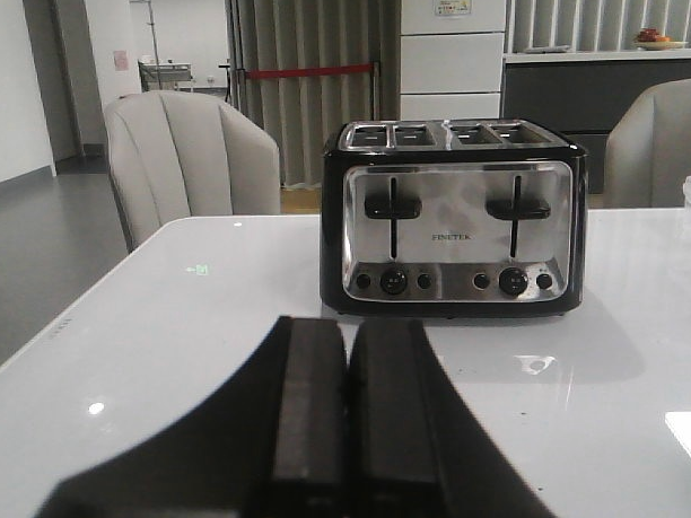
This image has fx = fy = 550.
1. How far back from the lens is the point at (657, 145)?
around 159.6 centimetres
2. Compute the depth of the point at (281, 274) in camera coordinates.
around 70.1 centimetres
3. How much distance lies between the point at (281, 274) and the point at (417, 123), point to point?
around 25.6 centimetres
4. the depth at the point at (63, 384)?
around 48.7 centimetres
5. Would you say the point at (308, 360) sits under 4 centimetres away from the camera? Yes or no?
no
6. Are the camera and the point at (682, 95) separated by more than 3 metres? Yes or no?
no
